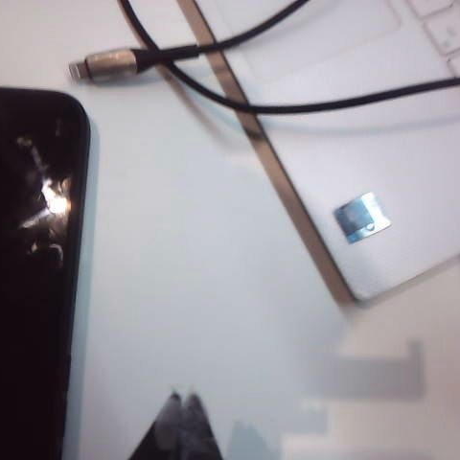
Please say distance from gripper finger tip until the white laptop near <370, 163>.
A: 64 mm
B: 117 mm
B
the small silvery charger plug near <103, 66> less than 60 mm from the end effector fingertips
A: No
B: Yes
A
